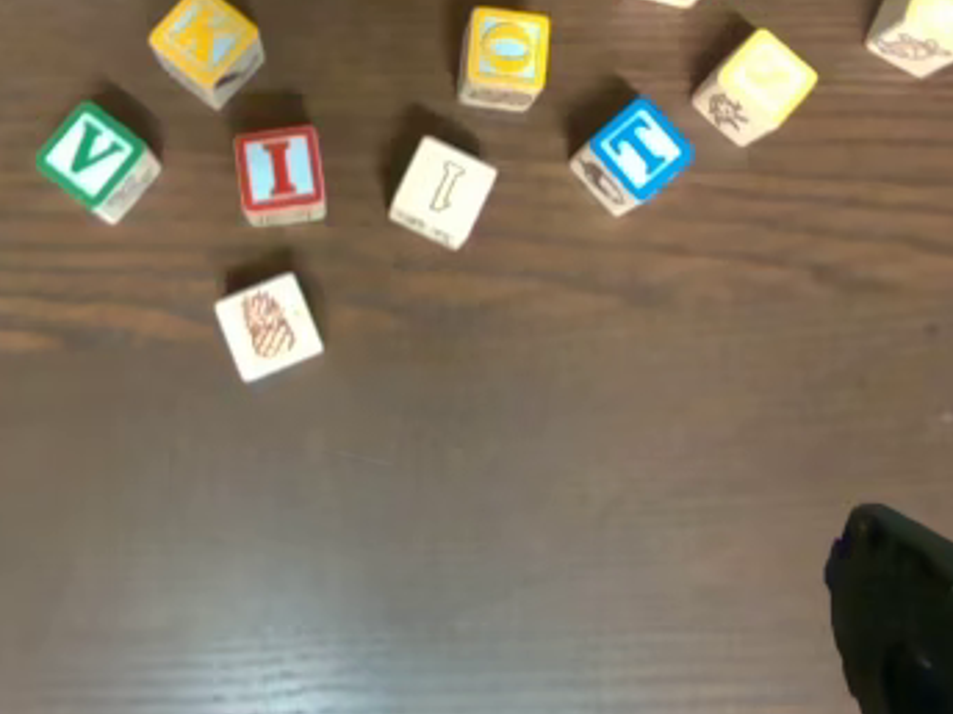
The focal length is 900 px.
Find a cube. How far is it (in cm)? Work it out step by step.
Pixel: (450, 181)
Opposite edges: (423, 233), (462, 154)
Apparent size = √((462 − 423)² + (233 − 154)²) = 88 px
Actual size ≈ 3.3 cm
Distance from the camera = focal length × actual size ÷ apparent size = 900 × 3.3 ÷ 88 = 33.8 cm
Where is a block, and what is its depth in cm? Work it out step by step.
Pixel: (209, 48)
Opposite edges: (172, 10), (244, 82)
Apparent size = √((244 − 172)² + (82 − 10)²) = 102 px
Actual size ≈ 3.8 cm
Distance from the camera = focal length × actual size ÷ apparent size = 900 × 3.8 ÷ 102 = 33.5 cm
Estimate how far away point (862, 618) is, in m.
0.087
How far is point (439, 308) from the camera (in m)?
0.356
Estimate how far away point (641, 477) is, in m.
0.350
